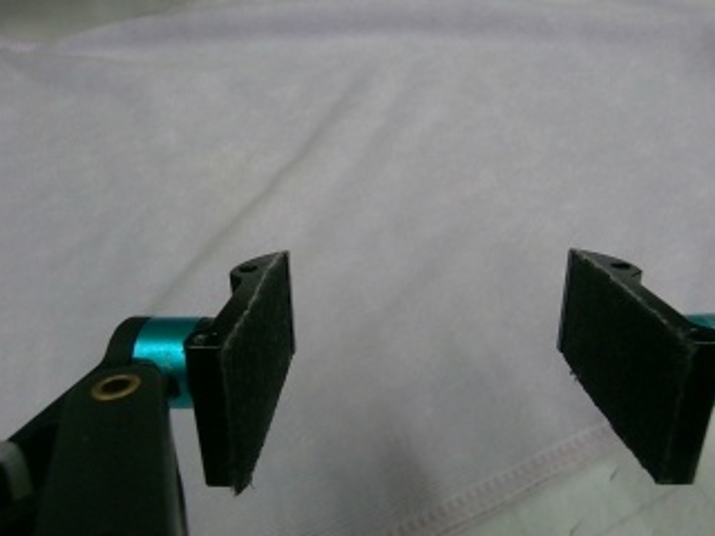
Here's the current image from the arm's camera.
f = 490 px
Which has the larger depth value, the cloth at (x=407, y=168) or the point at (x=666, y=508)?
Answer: the cloth at (x=407, y=168)
